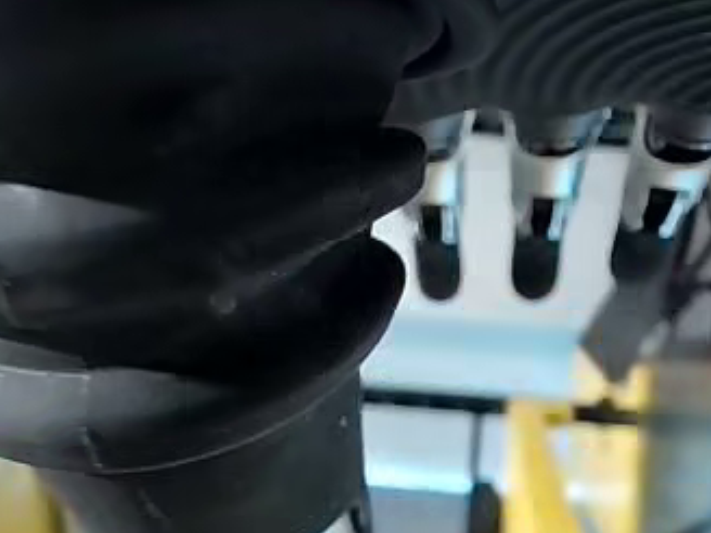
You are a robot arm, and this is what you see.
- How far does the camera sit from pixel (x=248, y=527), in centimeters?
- Its depth is about 9.5 cm.
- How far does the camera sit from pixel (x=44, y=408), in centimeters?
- Its depth is about 7.6 cm.
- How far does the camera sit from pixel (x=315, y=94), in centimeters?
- Its depth is about 6.2 cm.
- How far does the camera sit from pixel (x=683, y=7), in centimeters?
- Its depth is about 7.9 cm.
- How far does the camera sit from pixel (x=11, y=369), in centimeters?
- Its depth is about 7.9 cm.
